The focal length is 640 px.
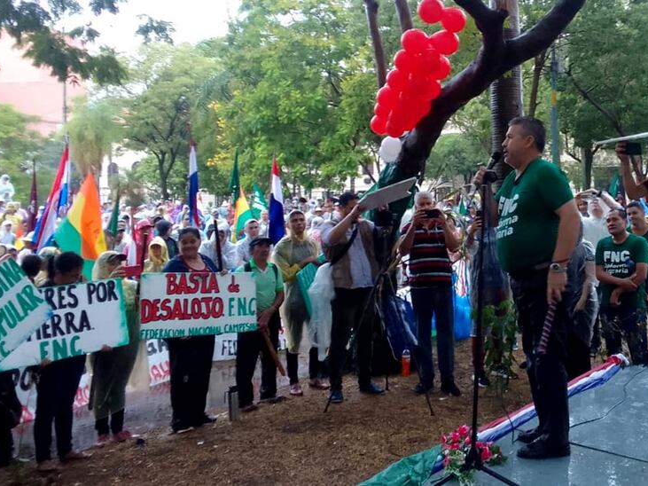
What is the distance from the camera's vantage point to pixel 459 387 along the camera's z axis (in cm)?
639

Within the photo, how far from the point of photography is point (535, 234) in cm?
351

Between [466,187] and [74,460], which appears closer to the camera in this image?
[74,460]

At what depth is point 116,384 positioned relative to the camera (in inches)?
208

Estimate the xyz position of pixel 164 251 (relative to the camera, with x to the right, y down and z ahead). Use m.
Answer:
(-1.77, 0.09, 7.12)

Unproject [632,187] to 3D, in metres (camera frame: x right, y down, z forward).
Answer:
(2.36, -0.42, 4.95)

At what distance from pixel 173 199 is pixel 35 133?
10121 millimetres

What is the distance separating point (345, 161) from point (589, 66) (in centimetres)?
811

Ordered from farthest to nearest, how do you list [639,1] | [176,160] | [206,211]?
[176,160], [206,211], [639,1]

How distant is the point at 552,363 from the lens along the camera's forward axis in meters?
3.55

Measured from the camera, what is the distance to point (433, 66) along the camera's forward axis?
5509 millimetres

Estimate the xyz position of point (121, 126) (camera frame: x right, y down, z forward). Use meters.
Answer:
(-10.59, -6.08, 33.53)

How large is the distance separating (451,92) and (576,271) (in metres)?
1.88

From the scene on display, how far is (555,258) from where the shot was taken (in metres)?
3.39

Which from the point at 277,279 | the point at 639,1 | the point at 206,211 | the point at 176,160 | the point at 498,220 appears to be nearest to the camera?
the point at 498,220

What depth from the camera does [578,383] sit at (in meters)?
5.01

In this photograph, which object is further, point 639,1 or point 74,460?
point 639,1

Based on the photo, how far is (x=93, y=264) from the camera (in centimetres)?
637

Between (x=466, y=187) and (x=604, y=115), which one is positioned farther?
(x=604, y=115)

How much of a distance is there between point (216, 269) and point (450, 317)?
7.28ft

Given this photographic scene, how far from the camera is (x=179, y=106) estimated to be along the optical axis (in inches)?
1260

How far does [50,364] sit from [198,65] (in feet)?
98.4

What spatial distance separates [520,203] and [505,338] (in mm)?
2461
